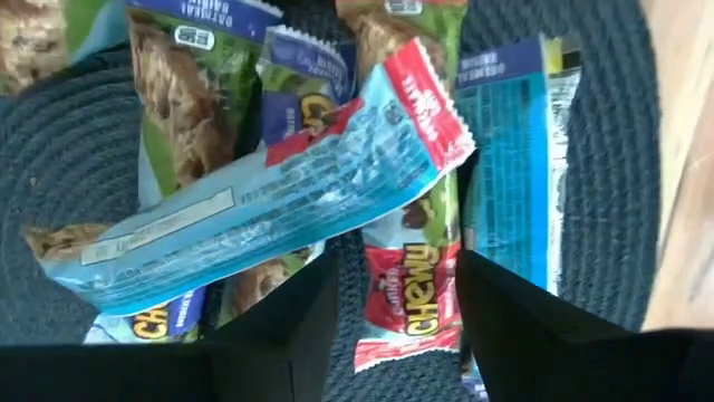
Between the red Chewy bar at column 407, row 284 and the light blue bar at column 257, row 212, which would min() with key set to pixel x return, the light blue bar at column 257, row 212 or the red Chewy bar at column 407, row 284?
the light blue bar
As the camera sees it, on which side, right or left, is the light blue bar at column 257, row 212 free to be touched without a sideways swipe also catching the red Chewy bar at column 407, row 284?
left
